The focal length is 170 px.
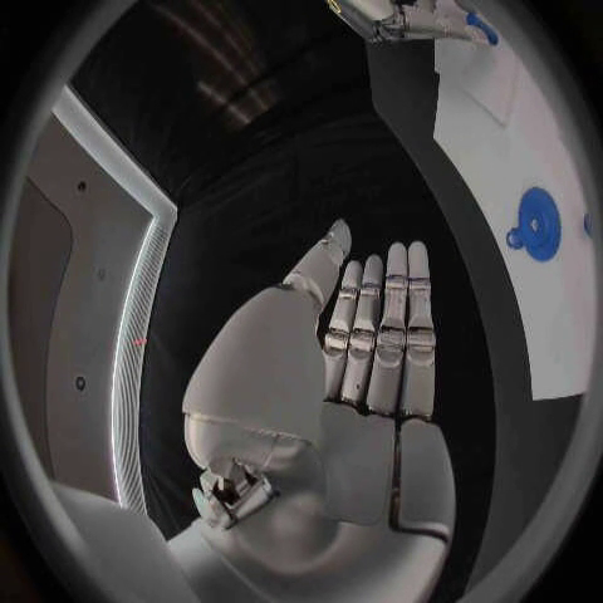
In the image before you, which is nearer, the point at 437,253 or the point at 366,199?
the point at 437,253

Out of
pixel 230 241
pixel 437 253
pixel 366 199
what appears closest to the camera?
pixel 437 253

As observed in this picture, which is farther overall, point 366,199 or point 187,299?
point 187,299

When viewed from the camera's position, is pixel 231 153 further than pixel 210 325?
Yes

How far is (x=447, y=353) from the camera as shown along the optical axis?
412 millimetres

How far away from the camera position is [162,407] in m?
0.796

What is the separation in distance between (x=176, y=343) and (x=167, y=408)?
0.342 meters

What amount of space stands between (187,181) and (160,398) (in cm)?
142.1

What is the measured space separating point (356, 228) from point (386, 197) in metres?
0.197

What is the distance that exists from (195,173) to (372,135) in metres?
1.388

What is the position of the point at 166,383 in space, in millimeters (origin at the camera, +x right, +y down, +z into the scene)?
(-877, 423, 836)

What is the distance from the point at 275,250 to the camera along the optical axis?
2.586 feet

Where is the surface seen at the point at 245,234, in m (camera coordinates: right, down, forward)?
(-0.323, -0.298, 0.893)

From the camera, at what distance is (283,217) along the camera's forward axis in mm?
830

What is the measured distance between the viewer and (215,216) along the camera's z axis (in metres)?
1.065

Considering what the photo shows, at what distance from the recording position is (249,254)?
84.0 cm

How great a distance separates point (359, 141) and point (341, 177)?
0.291 m

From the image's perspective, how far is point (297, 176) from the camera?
887 millimetres

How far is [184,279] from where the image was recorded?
1.015m

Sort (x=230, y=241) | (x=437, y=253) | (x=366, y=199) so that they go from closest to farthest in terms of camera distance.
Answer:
1. (x=437, y=253)
2. (x=366, y=199)
3. (x=230, y=241)

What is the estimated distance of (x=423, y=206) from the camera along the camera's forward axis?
0.596m

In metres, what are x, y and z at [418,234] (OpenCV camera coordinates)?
(0.463, -0.216, 0.578)

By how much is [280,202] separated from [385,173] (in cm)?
55.6
